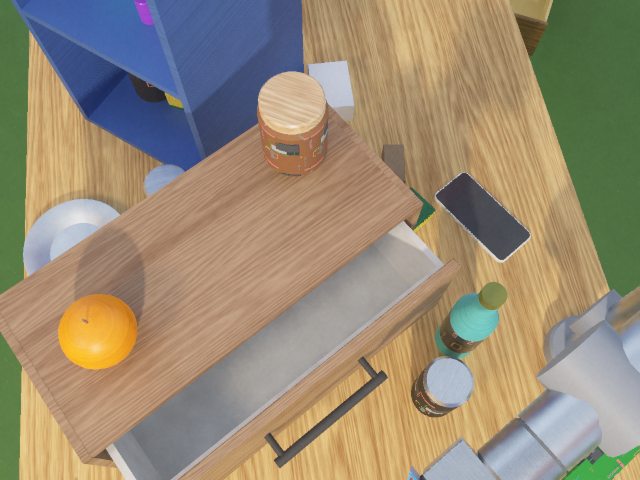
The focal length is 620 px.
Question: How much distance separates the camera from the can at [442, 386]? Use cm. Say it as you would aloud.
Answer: eighty centimetres

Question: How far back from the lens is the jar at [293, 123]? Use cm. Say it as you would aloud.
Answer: sixty centimetres

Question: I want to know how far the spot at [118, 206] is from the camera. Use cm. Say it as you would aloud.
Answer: one hundred three centimetres

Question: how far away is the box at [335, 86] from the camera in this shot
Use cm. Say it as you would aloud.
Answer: one hundred six centimetres

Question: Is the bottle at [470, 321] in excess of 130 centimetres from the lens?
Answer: no

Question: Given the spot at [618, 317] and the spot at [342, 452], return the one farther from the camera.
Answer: the spot at [342, 452]

